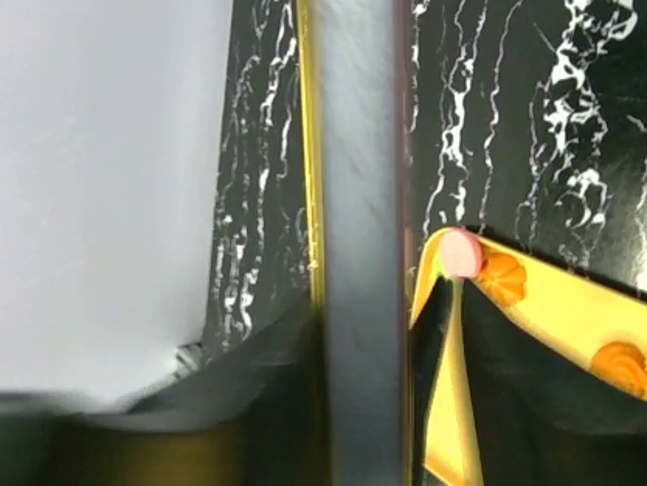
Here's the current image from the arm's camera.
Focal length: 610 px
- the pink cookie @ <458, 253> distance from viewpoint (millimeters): 493
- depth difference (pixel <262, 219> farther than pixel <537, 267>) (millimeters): 303
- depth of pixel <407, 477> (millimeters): 120
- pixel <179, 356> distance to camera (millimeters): 964
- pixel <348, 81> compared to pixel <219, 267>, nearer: pixel <348, 81>
